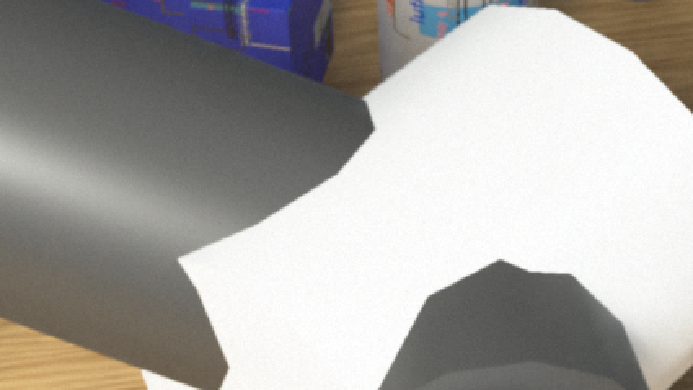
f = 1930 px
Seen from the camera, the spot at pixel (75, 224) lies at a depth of 44.7 cm.
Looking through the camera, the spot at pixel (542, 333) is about 42.8 cm away.
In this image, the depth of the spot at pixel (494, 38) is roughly 49.1 cm.
